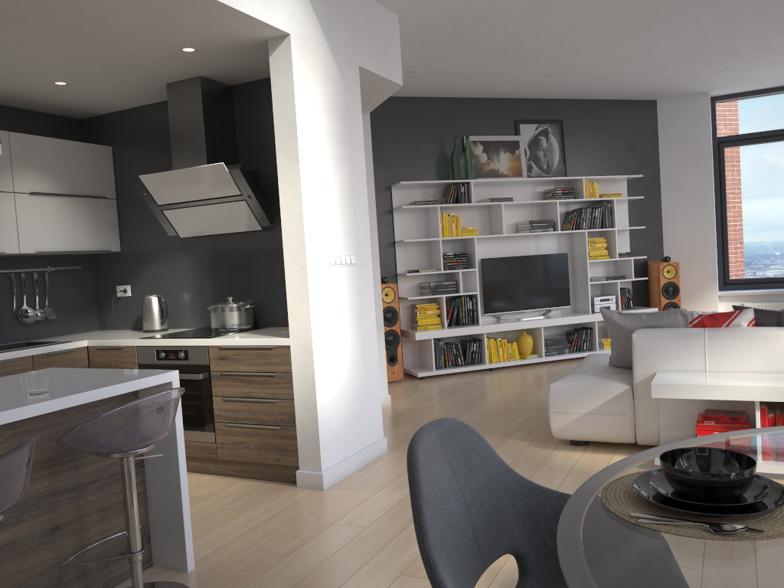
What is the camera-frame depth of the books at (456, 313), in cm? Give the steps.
Edges: (457, 297), (456, 325)
Real size across the line of sight ≈ 30.8 cm
Size in the image = sqrt((457 - 456)^2 + (325 - 297)^2) = 28 px
Focal length ≈ 680 px
Distance from the camera = focal length * real size / size in the image = 680 * 30.8 / 28 = 748.0 cm
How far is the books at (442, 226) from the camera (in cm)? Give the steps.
Edges: (441, 212), (443, 237)
Real size across the line of sight ≈ 27.2 cm
Size in the image = sqrt((443 - 441)^2 + (237 - 212)^2) = 25 px
Distance from the camera = focal length * real size / size in the image = 680 * 27.2 / 25 = 739.8 cm
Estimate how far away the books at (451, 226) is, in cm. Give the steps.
Edges: (451, 214), (452, 236)
Real size across the line of sight ≈ 23.9 cm
Size in the image = sqrt((452 - 451)^2 + (236 - 214)^2) = 22 px
Distance from the camera = focal length * real size / size in the image = 680 * 23.9 / 22 = 738.7 cm
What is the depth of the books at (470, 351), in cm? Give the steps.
Edges: (469, 339), (469, 364)
Real size across the line of sight ≈ 27.4 cm
Size in the image = 364 - 339 = 25 px
Distance from the camera = focal length * real size / size in the image = 680 * 27.4 / 25 = 745.3 cm
